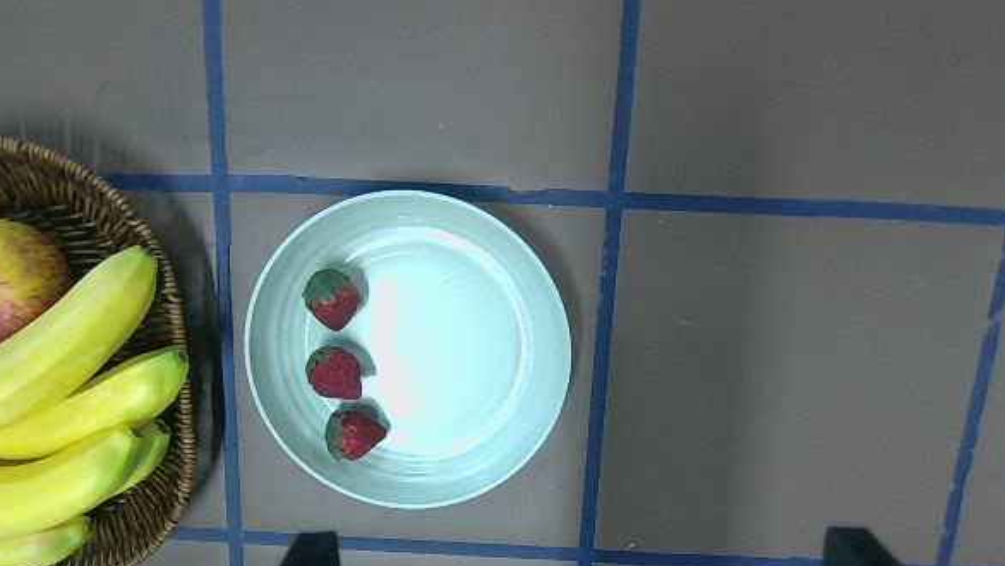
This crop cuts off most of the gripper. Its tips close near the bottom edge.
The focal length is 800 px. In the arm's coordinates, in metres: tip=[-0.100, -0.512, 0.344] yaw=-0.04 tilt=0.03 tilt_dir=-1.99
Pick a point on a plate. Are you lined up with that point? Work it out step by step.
Plate: at (482, 338)
Where the gripper would land: (559, 283)
Offset right in the picture: about -0.048 m
Offset up in the picture: about -0.033 m
Picture right, in the arm's axes = (cos(yaw), sin(yaw)) = (cos(-0.04), sin(-0.04)) = (0.999, -0.040)
Picture up, in the arm's axes = (-sin(yaw), cos(yaw)) = (0.040, 0.999)
Move = offset right * picture right + offset up * picture up = -0.048 * (0.999, -0.040) + (-0.033) * (0.040, 0.999) = (-0.049, -0.031) m
New position = tip + move = (-0.100, -0.512) + (-0.049, -0.031) = (-0.149, -0.543) m
Length of the move = sqrt((-0.049)^2 + (-0.031)^2) = 0.058 m
Lined up (within 0.02 m)? 0.058 >= 0.02, so no
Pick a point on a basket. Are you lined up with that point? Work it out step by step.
Basket: at (139, 529)
Where the gripper would land: (559, 283)
Offset right in the picture: about -0.269 m
Offset up in the picture: about -0.150 m
Picture right, in the arm's axes = (cos(yaw), sin(yaw)) = (cos(-0.04), sin(-0.04)) = (0.999, -0.040)
Picture up, in the arm's axes = (-sin(yaw), cos(yaw)) = (0.040, 0.999)
Move = offset right * picture right + offset up * picture up = -0.269 * (0.999, -0.040) + (-0.150) * (0.040, 0.999) = (-0.275, -0.139) m
New position = tip + move = (-0.100, -0.512) + (-0.275, -0.139) = (-0.375, -0.651) m
Length of the move = sqrt((-0.275)^2 + (-0.139)^2) = 0.308 m
Lined up (within 0.02 m)? 0.308 >= 0.02, so no
